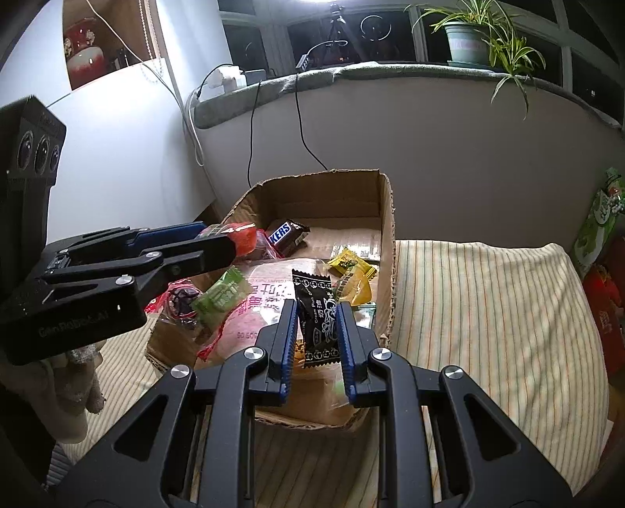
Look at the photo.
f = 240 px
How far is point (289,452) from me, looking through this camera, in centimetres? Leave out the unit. 13
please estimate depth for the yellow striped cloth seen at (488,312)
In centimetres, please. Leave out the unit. 17
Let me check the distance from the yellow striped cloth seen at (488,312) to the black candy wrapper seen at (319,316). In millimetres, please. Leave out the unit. 167
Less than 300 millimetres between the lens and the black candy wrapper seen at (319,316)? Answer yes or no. yes
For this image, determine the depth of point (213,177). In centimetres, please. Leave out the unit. 69
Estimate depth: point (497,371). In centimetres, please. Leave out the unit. 13
